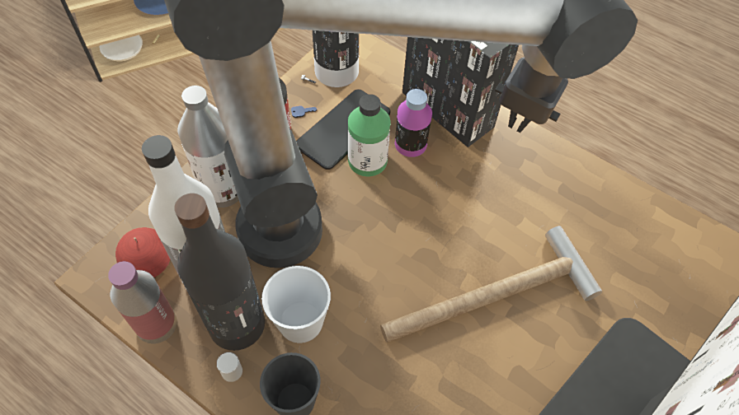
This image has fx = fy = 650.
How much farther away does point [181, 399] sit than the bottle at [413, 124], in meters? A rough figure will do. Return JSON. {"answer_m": 0.53}
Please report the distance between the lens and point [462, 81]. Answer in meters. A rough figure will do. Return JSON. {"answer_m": 0.96}
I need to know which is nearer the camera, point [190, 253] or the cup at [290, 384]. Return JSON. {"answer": "point [190, 253]"}
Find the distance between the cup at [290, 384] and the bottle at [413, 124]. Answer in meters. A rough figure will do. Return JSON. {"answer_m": 0.41}
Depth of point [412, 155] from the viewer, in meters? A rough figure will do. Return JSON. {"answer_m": 1.03}
